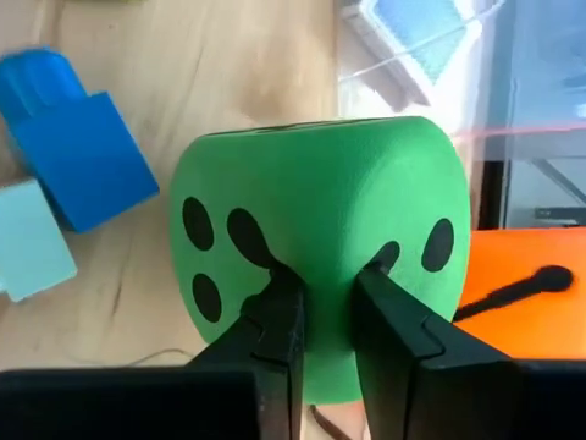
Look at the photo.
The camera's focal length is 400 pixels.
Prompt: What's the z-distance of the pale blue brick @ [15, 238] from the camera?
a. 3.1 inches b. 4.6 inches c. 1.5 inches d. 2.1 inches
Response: b.

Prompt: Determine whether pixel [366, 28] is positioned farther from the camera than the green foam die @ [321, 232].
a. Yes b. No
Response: a.

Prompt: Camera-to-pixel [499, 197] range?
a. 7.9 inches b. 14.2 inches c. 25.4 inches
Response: b.

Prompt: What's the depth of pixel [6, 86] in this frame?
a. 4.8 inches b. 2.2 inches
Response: a.

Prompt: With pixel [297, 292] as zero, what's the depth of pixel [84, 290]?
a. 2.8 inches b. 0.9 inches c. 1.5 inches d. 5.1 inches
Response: a.

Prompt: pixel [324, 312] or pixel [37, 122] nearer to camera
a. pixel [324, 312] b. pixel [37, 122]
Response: a.

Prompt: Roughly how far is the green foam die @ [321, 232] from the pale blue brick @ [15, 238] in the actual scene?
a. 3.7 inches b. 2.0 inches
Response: a.

